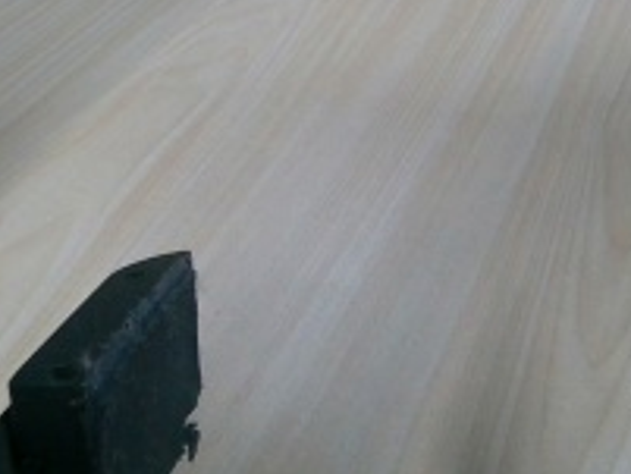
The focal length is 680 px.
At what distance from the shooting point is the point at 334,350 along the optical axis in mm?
190

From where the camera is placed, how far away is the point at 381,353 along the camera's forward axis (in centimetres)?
18.8

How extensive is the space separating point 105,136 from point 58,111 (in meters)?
0.03

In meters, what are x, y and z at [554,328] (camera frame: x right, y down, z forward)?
(0.068, 0.026, 0.188)

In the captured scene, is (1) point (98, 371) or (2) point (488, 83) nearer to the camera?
(1) point (98, 371)

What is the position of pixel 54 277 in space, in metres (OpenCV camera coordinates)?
(-0.079, 0.013, 0.215)

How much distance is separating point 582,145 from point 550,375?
9.5 cm

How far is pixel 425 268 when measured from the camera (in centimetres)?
20.6

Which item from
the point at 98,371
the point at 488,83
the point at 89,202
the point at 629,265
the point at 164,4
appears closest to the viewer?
the point at 98,371

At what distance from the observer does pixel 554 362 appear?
181 millimetres

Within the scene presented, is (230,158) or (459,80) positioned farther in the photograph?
(459,80)

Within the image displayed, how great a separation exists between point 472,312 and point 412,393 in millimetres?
32

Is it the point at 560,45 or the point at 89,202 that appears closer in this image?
the point at 89,202

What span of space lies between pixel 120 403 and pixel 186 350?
2.3cm

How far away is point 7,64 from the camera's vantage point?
0.29m

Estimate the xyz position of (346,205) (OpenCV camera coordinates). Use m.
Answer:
(0.011, -0.010, 0.225)

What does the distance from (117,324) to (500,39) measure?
0.24m

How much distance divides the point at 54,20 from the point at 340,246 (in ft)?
0.60

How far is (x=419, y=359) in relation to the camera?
0.609 feet

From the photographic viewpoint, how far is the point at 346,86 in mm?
267

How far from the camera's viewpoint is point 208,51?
11.33 inches

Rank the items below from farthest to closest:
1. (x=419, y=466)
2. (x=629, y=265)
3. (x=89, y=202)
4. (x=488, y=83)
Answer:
(x=488, y=83) > (x=89, y=202) > (x=629, y=265) > (x=419, y=466)

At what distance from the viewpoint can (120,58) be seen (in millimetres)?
288
